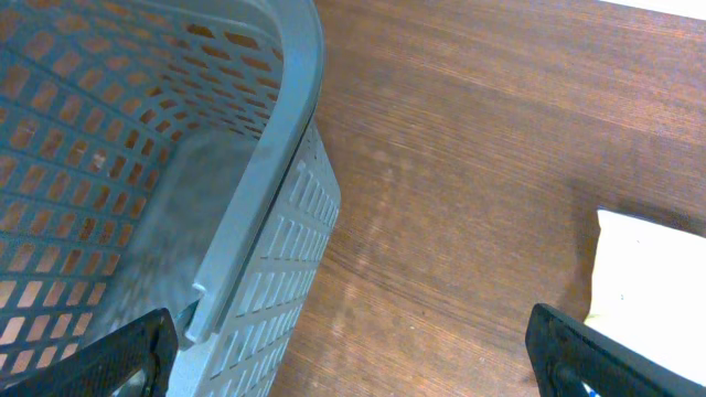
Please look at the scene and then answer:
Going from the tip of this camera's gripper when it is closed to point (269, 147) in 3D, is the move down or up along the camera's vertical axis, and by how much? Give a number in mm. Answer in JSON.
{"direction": "up", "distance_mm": 55}

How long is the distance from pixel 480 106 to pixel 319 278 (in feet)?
0.926

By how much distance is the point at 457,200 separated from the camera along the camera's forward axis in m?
0.412

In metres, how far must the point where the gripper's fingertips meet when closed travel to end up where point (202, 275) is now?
0.075

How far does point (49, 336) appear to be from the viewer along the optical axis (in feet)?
1.229

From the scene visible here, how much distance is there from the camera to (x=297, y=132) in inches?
5.90

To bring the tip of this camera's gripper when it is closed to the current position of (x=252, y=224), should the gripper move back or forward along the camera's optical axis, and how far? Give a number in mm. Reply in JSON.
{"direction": "forward", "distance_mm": 48}

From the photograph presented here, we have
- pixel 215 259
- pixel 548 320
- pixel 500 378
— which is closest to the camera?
pixel 548 320

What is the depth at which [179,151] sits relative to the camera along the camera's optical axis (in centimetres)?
44.5

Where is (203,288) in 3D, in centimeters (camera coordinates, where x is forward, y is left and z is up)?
(14.0, 5.9, -3.5)

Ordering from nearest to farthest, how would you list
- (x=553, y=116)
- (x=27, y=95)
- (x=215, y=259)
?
(x=215, y=259) → (x=27, y=95) → (x=553, y=116)

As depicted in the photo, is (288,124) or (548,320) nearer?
(548,320)

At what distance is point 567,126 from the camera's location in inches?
16.00

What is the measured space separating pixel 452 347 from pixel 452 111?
0.271 metres

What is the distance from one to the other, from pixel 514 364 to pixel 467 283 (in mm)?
91

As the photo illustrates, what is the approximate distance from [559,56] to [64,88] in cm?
52.0

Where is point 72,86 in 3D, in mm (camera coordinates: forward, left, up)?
(316, 251, 100)

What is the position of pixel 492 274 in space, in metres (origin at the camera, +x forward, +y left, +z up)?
(0.387, -0.150, -0.081)

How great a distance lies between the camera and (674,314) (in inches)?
13.51

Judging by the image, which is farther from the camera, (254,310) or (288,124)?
(254,310)

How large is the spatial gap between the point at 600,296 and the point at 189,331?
38.6cm

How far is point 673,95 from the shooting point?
392mm

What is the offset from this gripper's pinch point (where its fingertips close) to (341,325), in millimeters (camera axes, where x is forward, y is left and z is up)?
(310, 14, -110)

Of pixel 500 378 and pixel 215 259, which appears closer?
pixel 215 259

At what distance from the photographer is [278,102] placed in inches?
6.01

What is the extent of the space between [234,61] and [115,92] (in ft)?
0.599

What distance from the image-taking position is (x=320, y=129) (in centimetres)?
46.5
